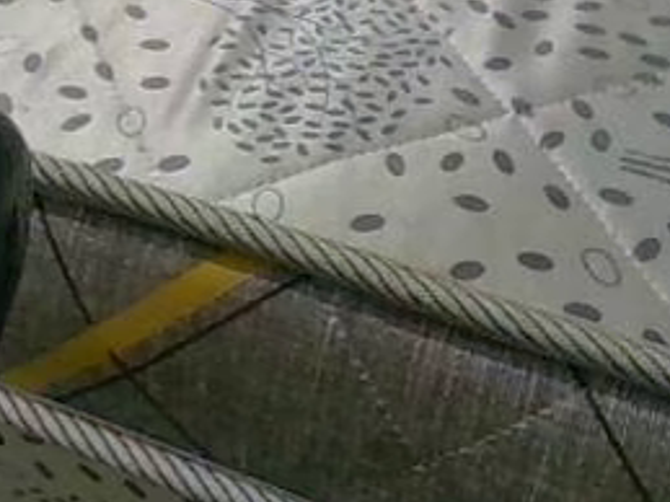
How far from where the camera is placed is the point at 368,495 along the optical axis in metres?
0.273

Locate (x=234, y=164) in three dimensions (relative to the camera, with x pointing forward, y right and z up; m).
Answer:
(0.273, -0.027, 0.023)

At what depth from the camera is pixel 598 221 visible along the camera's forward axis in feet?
0.882

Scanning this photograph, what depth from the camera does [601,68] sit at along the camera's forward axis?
1.007ft

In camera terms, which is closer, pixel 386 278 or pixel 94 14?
pixel 386 278

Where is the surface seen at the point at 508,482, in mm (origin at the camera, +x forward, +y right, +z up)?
(255, 40, -53)

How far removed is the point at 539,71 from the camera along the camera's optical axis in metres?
0.304

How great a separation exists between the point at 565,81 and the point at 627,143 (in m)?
0.028

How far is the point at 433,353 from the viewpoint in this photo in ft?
0.822

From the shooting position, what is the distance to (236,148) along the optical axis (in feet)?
0.907

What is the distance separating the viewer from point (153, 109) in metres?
0.284

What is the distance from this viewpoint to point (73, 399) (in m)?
0.286

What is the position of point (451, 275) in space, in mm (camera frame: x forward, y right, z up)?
(256, 27, -5)

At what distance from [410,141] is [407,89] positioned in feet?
0.068

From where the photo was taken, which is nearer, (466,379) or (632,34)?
(466,379)

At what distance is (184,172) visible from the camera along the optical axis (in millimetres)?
271

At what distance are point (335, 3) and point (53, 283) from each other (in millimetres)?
121

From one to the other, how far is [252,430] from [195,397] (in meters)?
0.017

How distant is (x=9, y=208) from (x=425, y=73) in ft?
0.713

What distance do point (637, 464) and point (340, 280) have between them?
0.256 feet
